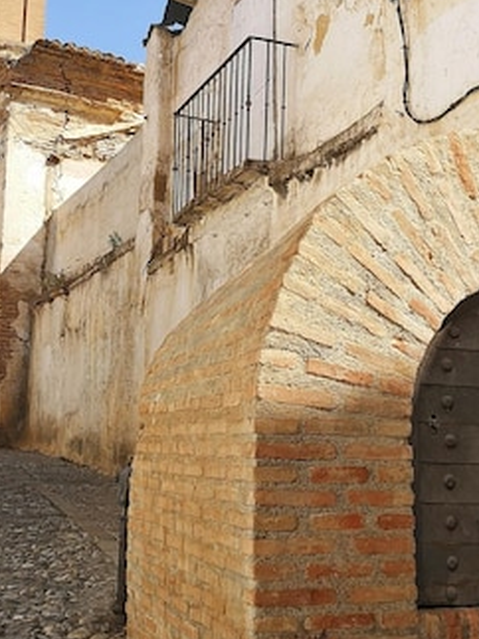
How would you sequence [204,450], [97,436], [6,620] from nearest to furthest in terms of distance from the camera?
1. [204,450]
2. [6,620]
3. [97,436]

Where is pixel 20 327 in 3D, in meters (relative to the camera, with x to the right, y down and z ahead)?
(-3.70, 0.13, 15.99)

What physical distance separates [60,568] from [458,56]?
4358 mm

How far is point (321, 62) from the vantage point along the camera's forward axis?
26.4 ft

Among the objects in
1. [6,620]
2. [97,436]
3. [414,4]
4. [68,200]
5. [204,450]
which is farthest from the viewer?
[68,200]

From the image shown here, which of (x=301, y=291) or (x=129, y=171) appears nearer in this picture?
(x=301, y=291)

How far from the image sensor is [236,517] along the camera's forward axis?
2.84m

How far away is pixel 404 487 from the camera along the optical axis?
2.82 m

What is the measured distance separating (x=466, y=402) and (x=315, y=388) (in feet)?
1.86

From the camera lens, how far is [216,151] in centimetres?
977

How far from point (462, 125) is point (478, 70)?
0.36 metres

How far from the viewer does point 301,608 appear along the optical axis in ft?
8.79

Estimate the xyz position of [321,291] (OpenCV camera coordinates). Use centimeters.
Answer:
(26, -9, 290)

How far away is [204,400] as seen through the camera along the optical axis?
133 inches

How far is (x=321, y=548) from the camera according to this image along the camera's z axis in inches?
107

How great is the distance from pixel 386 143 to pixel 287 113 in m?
1.87

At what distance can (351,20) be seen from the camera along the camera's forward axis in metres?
7.58

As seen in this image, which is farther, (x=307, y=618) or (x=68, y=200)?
(x=68, y=200)

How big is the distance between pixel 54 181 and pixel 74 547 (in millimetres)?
10439

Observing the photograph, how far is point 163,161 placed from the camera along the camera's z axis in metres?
11.4

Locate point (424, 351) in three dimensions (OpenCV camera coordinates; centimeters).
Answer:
(58, 10, 294)

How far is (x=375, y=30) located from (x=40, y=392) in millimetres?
9607
